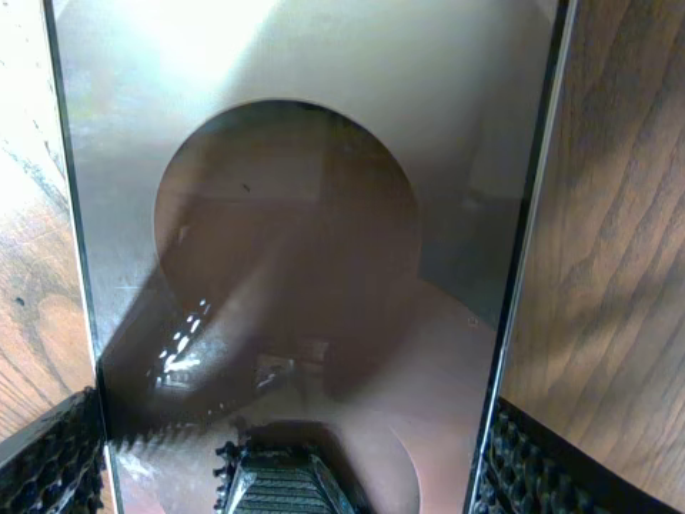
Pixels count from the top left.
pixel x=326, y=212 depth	3 inches
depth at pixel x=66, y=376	9 inches
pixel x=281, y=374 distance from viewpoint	3 inches
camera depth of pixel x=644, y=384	11 inches
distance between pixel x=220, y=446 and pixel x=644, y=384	11 inches
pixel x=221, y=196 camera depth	3 inches
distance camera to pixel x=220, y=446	3 inches
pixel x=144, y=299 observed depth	3 inches
